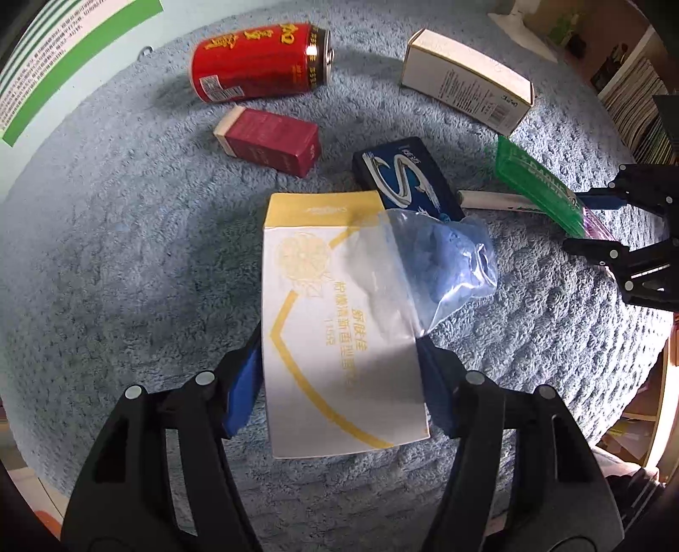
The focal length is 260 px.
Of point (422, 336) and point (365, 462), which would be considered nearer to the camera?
point (422, 336)

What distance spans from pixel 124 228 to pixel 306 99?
0.188 metres

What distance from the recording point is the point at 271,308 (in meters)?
0.099

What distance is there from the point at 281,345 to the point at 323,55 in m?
0.187

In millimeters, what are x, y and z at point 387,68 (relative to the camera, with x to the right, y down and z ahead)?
(45, -191, 199)

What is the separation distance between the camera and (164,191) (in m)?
0.168

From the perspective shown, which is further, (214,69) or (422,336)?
(214,69)

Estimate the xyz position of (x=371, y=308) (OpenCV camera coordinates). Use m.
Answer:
(0.012, 0.017, 0.102)

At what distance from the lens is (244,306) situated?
150mm

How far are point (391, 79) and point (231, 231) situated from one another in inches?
7.64

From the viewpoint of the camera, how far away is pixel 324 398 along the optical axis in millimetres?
84

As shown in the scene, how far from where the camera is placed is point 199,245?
159 millimetres

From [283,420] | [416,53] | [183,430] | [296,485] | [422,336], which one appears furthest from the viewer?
[416,53]

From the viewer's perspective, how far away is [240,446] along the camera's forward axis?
0.428ft

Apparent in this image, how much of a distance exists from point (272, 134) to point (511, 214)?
17.8 cm

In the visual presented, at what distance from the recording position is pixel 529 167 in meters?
0.139

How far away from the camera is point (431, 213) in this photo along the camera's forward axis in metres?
0.144
